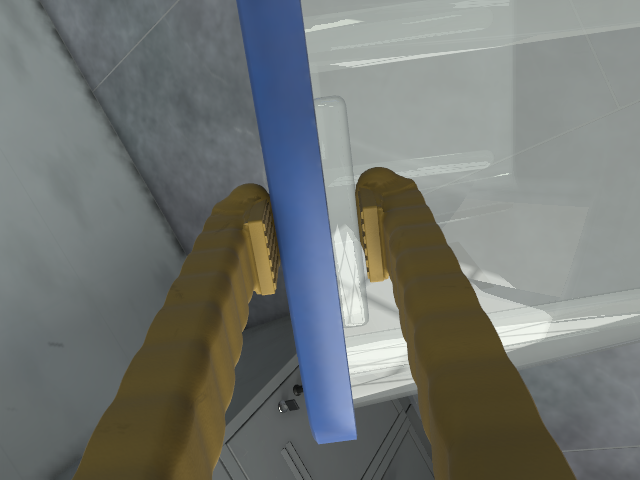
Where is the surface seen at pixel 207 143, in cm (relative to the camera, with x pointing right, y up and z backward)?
(-26.9, 23.1, -122.7)

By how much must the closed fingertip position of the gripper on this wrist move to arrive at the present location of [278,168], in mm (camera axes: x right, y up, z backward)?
(-16, 22, 20)

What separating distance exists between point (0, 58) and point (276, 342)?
3.038 ft

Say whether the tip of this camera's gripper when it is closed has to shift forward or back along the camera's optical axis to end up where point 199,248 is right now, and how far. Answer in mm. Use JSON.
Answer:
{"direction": "back", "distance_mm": 50}

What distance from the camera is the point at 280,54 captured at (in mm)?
198

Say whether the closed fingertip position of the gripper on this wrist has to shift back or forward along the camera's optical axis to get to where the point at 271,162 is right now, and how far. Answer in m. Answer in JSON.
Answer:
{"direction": "back", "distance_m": 0.021}

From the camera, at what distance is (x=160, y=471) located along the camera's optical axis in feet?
0.29

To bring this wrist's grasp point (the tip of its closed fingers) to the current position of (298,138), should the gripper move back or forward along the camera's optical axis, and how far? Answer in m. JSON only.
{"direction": "back", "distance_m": 0.024}

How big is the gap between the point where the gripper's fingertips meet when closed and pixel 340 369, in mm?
74

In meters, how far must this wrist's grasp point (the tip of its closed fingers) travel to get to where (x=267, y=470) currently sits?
0.72

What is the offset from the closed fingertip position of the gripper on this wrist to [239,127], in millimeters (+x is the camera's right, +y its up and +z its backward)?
(-181, 247, -928)

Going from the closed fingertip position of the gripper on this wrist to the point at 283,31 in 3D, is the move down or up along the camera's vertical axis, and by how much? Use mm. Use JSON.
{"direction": "up", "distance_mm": 71}

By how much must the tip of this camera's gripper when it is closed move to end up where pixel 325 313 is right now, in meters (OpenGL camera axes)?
(0.004, -0.042, -0.006)

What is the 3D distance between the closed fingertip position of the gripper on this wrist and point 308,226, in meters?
0.01

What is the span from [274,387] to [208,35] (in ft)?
2.46

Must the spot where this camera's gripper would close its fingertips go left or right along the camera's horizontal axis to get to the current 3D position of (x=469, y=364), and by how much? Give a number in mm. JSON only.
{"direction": "right", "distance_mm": 31}

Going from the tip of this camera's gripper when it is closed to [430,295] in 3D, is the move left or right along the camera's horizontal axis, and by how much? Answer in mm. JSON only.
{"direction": "right", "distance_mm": 29}

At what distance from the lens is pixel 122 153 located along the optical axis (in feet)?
4.49

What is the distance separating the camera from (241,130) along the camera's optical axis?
116.2 cm

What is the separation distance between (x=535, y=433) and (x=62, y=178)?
1320mm
